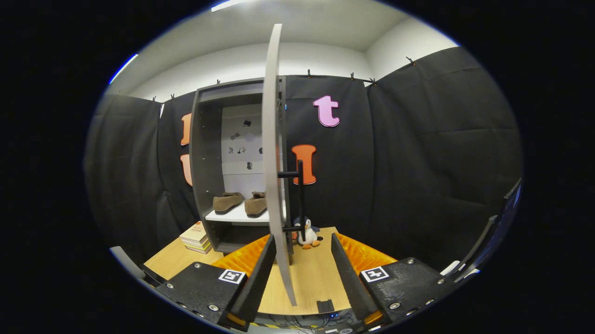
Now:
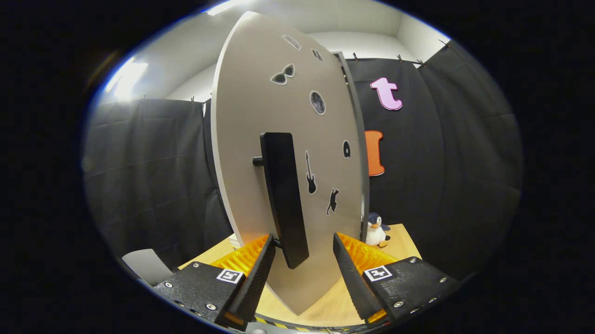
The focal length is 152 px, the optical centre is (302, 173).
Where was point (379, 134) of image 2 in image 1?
[313, 148]
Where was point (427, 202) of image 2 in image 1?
[357, 208]
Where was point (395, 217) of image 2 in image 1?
[327, 221]
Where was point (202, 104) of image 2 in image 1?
[161, 104]
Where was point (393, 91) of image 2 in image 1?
[333, 108]
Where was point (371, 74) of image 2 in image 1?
[317, 92]
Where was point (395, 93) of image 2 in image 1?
[335, 111]
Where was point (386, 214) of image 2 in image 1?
[318, 218]
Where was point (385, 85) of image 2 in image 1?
[327, 103]
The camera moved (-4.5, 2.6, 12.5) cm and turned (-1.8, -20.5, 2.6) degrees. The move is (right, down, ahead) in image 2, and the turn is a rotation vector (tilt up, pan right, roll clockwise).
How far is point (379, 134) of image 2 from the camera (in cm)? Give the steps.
In image 1: (313, 148)
Lens distortion: too large to triangulate
Estimated depth ~ 76.0 cm
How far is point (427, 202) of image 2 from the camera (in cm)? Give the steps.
In image 1: (357, 208)
Lens distortion: too large to triangulate
Estimated depth ~ 70.5 cm
